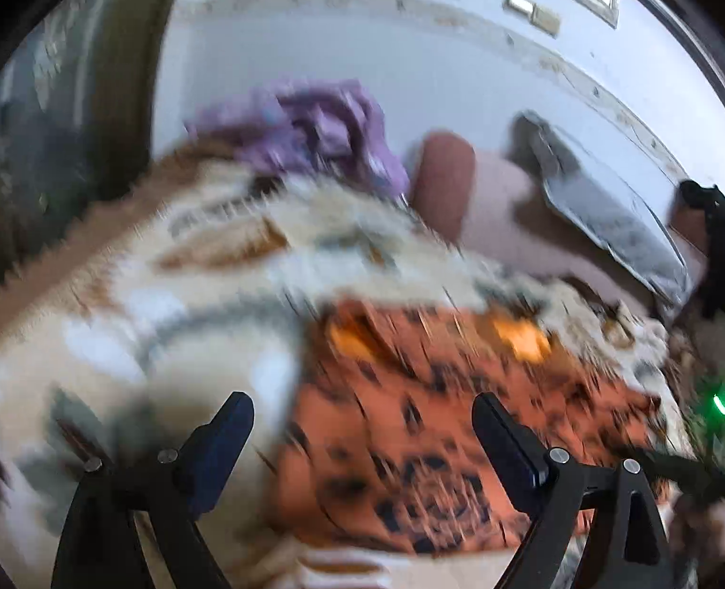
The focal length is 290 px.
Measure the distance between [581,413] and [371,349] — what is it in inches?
9.83

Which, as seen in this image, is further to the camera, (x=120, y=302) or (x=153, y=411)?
(x=120, y=302)

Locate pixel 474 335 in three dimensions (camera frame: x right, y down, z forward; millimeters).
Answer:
(125, 45, 305)

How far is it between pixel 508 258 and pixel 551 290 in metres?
0.10

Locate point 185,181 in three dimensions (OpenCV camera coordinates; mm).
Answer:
(-298, -197, 401)

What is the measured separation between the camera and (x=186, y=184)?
0.40m

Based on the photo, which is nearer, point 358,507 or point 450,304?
point 358,507

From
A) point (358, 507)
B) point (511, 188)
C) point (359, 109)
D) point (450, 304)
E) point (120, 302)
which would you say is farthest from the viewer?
point (511, 188)

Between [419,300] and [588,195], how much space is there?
394mm

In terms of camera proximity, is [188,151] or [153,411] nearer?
[153,411]

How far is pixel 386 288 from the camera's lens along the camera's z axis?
33.6 centimetres

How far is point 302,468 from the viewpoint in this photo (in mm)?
136

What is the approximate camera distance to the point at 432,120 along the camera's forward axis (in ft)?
2.09

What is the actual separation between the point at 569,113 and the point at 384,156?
0.62 m

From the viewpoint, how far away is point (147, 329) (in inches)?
7.91

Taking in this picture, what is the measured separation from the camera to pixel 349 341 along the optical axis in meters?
0.23

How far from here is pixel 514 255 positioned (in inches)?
19.49

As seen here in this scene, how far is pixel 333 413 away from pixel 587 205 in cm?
54.2

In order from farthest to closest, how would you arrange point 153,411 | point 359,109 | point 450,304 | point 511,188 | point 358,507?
point 511,188 → point 359,109 → point 450,304 → point 153,411 → point 358,507

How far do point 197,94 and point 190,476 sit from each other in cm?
99.0

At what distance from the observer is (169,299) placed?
0.23m

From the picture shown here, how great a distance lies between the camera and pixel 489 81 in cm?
55.2

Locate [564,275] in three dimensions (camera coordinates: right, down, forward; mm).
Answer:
(408, -45, 486)
